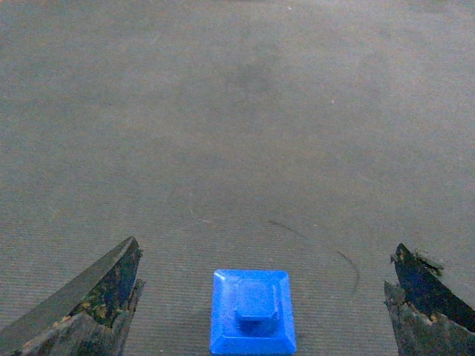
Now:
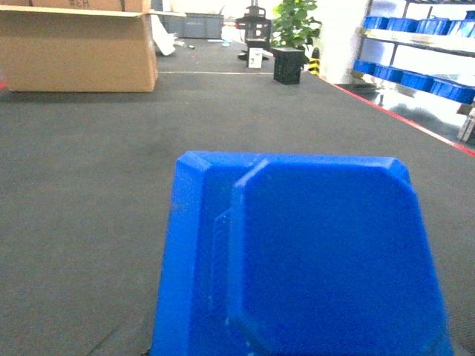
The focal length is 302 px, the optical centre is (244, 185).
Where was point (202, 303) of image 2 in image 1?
moved
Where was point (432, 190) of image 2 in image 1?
out of view
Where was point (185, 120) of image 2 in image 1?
[288, 35]
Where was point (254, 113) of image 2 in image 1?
[381, 37]
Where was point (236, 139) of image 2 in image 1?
[359, 75]
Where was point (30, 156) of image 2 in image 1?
[94, 64]
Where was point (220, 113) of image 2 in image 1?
[335, 31]
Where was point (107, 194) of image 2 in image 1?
[186, 142]
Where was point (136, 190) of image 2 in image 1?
[224, 141]
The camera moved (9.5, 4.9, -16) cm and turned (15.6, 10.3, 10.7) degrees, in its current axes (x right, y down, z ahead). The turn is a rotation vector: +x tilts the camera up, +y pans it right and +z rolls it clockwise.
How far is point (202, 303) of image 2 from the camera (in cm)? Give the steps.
In image 1: it moved, so can't triangulate
Depth ~ 6.4 cm
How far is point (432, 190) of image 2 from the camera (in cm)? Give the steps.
In image 1: out of view, so can't triangulate
Depth ~ 57.1 cm
